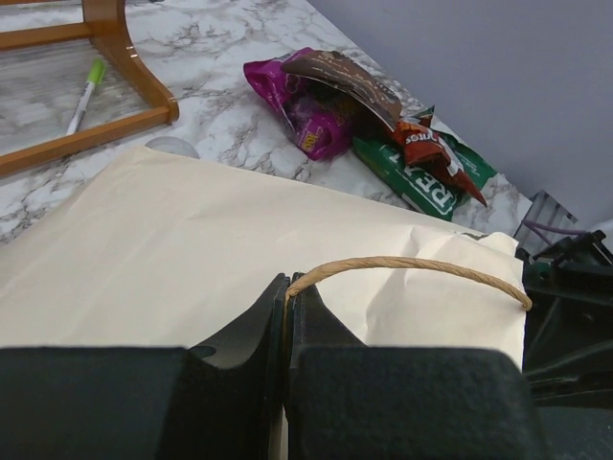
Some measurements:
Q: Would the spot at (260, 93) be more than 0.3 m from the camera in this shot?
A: Yes
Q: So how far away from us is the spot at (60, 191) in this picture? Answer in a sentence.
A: The spot at (60, 191) is at a depth of 38.8 cm.
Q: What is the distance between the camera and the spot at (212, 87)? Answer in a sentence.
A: The camera is separated from the spot at (212, 87) by 55.8 cm.
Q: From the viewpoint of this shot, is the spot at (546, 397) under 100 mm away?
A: No
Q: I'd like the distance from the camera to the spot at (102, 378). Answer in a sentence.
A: From the viewpoint of this photo, the spot at (102, 378) is 3.1 cm away.
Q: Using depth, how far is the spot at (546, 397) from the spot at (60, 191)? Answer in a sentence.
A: Taking depth into account, the spot at (546, 397) and the spot at (60, 191) are 45.1 cm apart.
